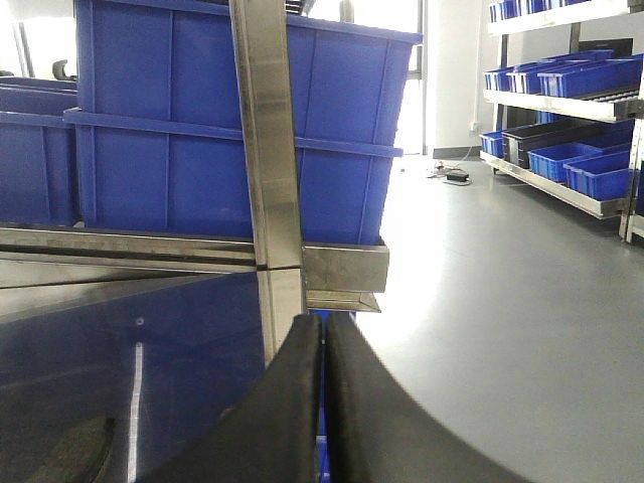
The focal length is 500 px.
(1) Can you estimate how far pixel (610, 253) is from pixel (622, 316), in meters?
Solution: About 0.767 m
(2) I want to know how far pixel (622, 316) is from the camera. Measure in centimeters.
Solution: About 213.5 cm
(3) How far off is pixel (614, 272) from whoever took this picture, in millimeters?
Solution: About 2554 mm
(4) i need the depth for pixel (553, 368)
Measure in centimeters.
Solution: About 182.3 cm
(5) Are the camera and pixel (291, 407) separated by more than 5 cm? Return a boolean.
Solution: True
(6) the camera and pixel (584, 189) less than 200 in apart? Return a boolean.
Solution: True
